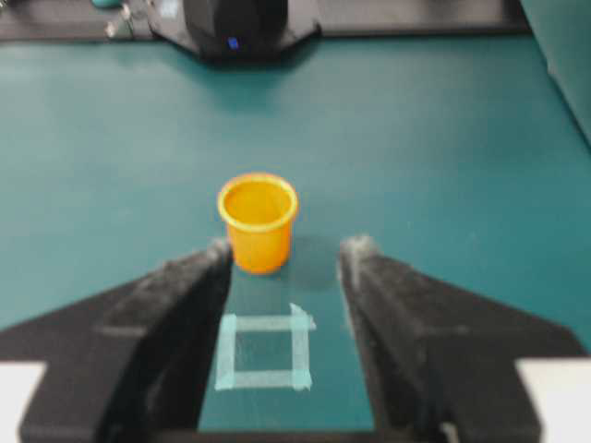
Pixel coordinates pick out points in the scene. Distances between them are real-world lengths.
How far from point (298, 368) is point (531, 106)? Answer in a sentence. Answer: I'd say 40.0 centimeters.
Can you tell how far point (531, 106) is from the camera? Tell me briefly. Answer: Maybe 63.3 centimeters.
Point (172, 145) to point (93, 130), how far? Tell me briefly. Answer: About 8.4 centimeters.
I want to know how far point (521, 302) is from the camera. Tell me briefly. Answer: Approximately 45.9 centimeters.
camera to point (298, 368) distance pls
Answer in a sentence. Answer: Its depth is about 41.6 centimeters.
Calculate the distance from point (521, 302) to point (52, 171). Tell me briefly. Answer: Best guess: 42.2 centimeters.
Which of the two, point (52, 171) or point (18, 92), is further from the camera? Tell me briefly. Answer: Point (18, 92), by depth.
